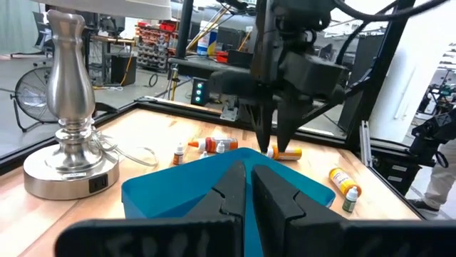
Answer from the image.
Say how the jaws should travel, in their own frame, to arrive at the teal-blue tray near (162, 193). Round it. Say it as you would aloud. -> Eleven centimetres to the left; fourteen centimetres down; nineteen centimetres forward.
